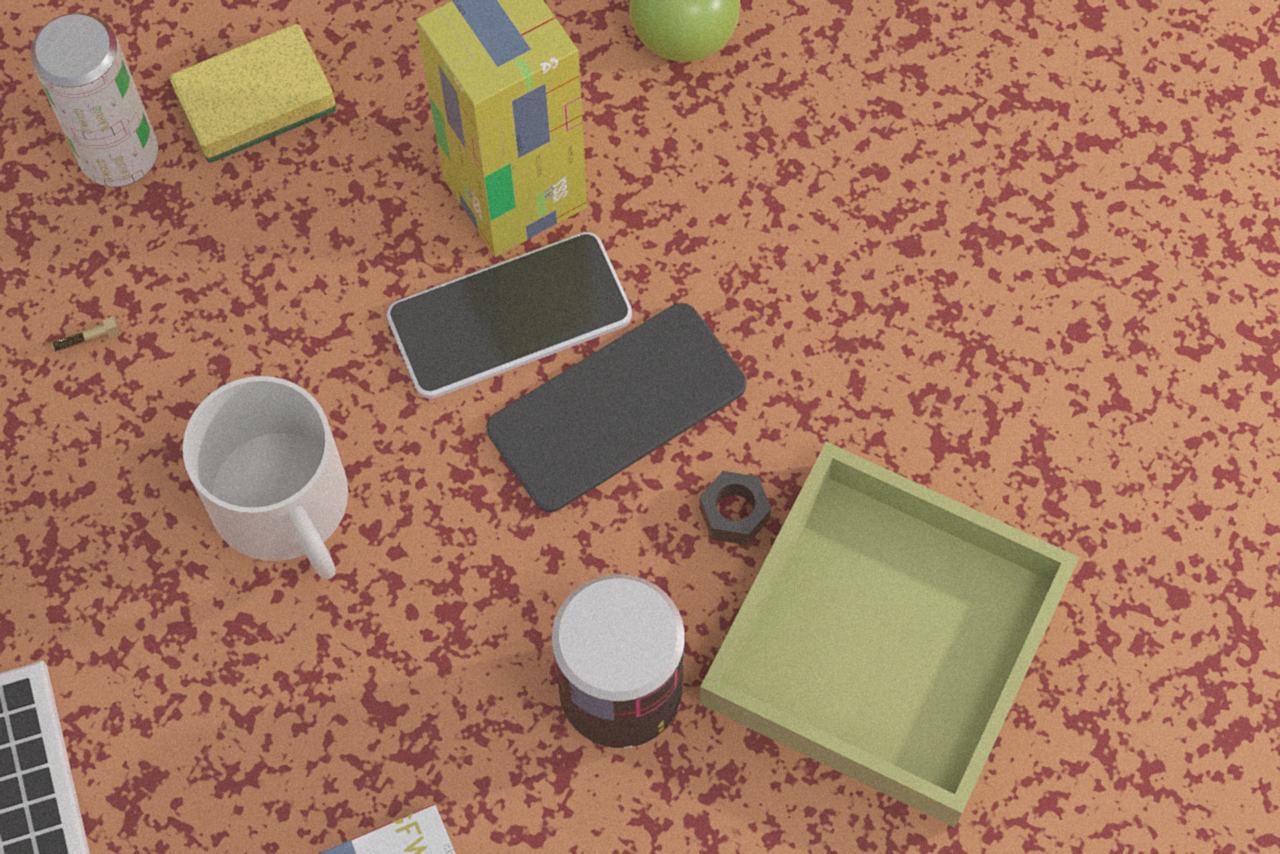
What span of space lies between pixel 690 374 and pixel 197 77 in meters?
0.39

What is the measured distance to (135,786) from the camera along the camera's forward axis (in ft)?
4.49

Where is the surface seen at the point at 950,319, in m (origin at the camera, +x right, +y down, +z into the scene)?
(0.199, -0.069, 1.485)

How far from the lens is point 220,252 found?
150.7cm

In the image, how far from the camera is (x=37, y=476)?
1.45m

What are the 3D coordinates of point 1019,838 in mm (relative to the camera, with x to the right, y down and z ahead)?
(222, 241, 1354)

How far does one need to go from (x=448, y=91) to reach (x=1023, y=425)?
415 mm

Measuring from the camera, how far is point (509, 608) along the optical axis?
141.1cm

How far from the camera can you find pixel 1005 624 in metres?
1.40

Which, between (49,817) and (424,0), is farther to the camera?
(424,0)

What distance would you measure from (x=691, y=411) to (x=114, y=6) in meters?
0.50

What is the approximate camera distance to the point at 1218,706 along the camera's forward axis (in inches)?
54.50

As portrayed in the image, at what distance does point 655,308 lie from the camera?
1489mm

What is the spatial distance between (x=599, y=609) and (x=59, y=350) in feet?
1.38

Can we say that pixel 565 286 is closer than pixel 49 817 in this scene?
No

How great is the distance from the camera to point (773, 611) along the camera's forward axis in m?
1.41

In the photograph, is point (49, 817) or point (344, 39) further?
point (344, 39)
